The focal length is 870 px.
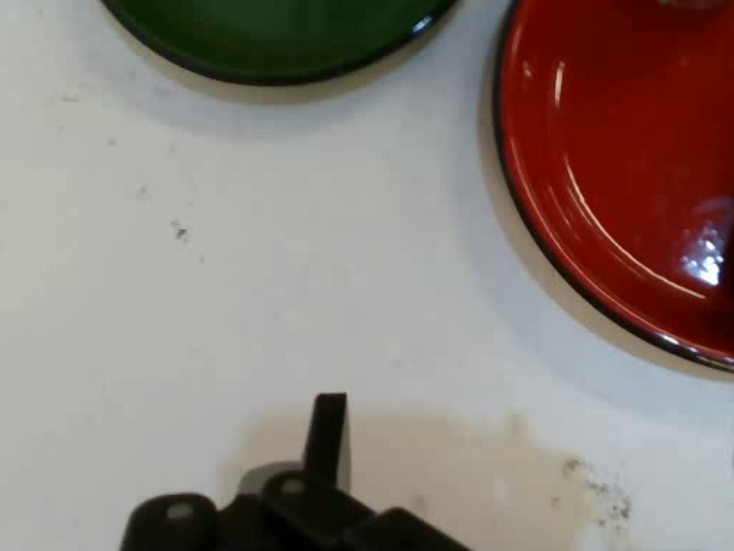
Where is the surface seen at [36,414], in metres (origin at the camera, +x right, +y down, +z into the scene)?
(-0.164, 0.069, 0.440)

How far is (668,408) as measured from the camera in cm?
39.2

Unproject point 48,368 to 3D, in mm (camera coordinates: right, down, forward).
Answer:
(-159, 47, 442)

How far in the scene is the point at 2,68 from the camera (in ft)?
1.54

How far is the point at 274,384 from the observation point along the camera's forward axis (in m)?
0.42

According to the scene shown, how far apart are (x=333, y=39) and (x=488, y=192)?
10.7 cm

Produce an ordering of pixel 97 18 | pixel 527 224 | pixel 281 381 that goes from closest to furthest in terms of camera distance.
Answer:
1. pixel 527 224
2. pixel 281 381
3. pixel 97 18

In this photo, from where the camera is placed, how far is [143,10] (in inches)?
16.95

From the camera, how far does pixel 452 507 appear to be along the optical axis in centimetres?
40.3

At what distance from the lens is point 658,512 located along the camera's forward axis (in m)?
0.39

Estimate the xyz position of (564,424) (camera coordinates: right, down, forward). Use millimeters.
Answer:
(90, 68, 399)

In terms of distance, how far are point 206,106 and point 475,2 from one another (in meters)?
0.14

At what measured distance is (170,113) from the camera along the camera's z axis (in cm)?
45.0

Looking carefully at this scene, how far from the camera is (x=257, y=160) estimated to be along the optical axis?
17.29 inches

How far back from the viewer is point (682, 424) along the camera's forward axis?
391 mm

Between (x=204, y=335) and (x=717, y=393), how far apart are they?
0.24 m

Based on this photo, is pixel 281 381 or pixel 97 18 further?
pixel 97 18

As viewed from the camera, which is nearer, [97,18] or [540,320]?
[540,320]

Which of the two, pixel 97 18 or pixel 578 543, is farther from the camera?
pixel 97 18

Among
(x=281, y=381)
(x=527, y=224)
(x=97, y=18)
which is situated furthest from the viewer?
(x=97, y=18)

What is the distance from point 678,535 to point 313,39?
11.28 inches

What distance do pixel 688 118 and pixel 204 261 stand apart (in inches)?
9.50

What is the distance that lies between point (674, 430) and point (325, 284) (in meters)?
0.17
